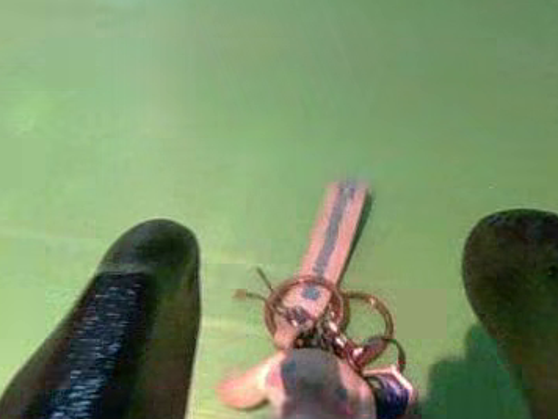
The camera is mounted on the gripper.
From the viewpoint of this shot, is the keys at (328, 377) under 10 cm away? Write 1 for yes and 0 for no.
0
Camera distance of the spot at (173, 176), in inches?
10.0 in.
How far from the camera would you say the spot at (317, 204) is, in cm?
24.4 cm.
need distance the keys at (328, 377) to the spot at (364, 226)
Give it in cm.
6.9 cm.
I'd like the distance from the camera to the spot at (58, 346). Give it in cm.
6.7 cm.
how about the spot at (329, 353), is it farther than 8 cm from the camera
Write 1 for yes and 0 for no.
1
